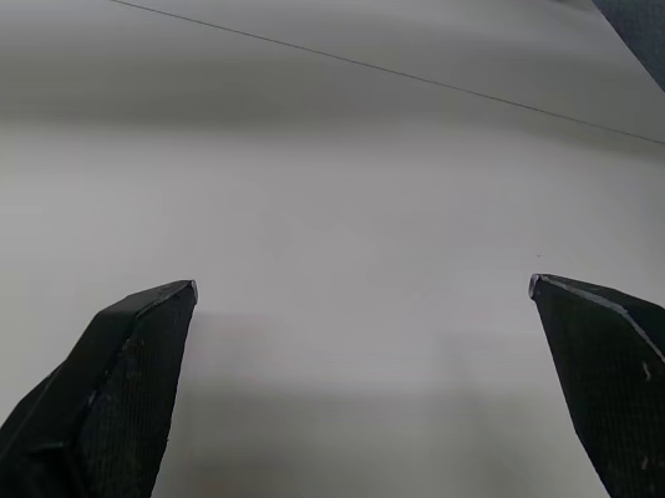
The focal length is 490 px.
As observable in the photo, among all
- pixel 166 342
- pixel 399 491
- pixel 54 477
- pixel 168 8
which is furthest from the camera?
pixel 168 8

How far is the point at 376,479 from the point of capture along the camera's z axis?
11.7 cm

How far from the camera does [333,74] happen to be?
0.251 metres

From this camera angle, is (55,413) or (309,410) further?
(309,410)

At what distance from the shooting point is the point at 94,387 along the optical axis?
2.38 inches

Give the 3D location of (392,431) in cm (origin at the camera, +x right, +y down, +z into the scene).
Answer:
(1.6, 4.7, 12.6)

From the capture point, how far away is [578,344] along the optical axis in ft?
0.283

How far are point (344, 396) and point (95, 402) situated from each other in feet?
0.260

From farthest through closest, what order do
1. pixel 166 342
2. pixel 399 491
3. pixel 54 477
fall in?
pixel 399 491, pixel 166 342, pixel 54 477

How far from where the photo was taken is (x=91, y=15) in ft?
0.751

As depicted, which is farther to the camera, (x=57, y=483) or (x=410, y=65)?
(x=410, y=65)

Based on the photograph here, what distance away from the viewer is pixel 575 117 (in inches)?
11.64

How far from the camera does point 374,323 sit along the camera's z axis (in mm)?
148

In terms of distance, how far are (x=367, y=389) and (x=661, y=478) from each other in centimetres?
7.5

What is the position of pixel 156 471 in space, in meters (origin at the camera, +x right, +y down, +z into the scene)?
(-0.029, 0.036, 0.078)

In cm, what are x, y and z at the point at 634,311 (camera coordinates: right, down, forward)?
(4.6, 1.0, 7.5)

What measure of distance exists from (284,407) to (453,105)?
0.657 feet

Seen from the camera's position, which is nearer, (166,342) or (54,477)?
(54,477)

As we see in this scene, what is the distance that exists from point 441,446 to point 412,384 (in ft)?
0.059

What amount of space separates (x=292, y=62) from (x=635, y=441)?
8.80 inches

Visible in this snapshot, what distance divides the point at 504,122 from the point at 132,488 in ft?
0.833

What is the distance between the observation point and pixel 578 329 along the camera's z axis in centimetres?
8.6

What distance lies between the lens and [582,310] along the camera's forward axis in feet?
0.282
